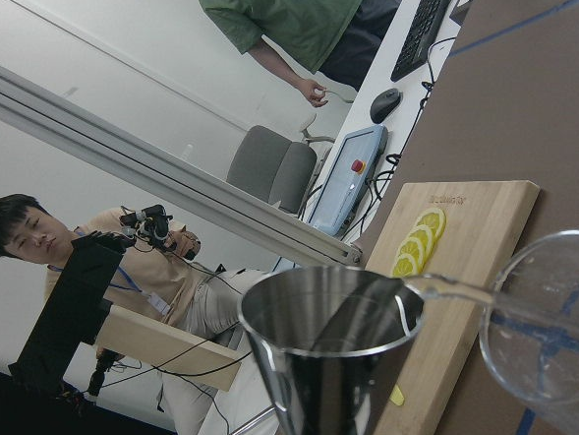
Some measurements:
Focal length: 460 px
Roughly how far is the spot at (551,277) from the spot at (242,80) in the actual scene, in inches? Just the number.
102.9
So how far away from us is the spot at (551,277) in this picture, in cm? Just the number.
17.5
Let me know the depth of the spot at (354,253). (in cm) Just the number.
71.2
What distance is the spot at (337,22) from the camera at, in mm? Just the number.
1684
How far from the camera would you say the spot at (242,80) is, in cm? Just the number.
263.2
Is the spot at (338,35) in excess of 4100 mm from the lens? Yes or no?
no
